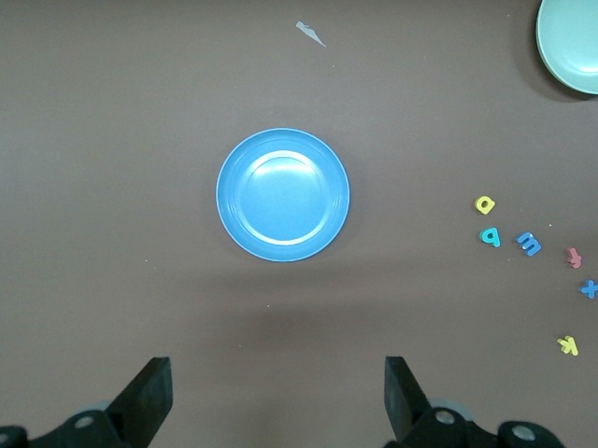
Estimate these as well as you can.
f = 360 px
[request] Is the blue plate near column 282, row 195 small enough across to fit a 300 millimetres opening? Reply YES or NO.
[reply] YES
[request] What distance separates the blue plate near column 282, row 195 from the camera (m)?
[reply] 0.555 metres
